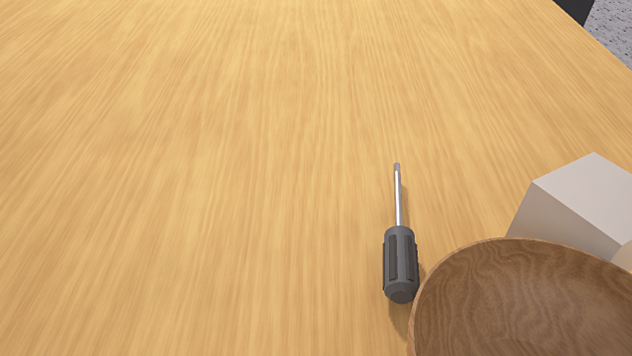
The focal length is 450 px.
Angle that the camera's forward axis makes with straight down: 49°
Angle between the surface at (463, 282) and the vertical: 30°
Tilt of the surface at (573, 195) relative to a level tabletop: 0°
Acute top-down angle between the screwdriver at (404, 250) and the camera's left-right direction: 83°
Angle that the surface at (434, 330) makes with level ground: 45°
